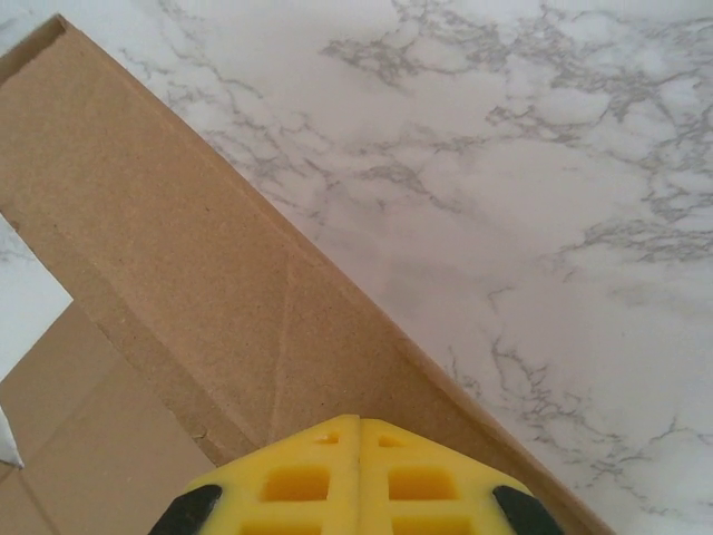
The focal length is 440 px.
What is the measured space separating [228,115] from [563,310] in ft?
0.788

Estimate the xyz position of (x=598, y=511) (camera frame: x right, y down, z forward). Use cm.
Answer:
(12.1, 12.0, 21.7)

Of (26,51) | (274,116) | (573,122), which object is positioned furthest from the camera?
(274,116)

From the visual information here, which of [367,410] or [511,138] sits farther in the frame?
[511,138]

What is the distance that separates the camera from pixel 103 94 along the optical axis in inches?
4.80

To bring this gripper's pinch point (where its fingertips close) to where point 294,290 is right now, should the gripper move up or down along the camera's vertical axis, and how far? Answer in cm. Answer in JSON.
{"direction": "up", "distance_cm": 3.1}

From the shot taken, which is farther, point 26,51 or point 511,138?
point 511,138

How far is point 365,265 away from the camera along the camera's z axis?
0.259m

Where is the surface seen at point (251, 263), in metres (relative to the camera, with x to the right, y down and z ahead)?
(-0.026, -0.002, 0.110)

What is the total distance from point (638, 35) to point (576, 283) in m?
0.151

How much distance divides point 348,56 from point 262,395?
24.7 cm

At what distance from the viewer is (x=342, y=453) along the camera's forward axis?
0.074 m

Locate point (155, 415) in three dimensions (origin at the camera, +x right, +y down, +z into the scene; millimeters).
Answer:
(-122, 87, 264)

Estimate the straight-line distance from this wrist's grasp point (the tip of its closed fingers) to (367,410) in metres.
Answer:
0.010

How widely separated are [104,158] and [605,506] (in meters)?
0.263

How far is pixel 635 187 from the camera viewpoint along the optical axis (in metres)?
0.238

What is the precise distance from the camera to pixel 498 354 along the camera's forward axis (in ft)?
0.779

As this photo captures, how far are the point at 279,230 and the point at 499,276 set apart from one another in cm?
16.7

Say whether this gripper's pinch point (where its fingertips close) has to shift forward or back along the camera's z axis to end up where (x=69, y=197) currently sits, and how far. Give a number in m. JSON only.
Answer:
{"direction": "forward", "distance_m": 0.025}

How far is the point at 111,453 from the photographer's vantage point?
266 mm

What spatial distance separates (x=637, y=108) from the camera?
245mm

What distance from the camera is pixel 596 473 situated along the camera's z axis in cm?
22.0

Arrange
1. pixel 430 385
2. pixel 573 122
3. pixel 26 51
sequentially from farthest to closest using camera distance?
pixel 573 122 > pixel 26 51 > pixel 430 385

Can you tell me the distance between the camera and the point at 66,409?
277mm

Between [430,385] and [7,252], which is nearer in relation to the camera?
[430,385]

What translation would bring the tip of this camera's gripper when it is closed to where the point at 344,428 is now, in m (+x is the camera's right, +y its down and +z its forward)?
(-0.003, -0.006, -0.010)

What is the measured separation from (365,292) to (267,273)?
0.150m
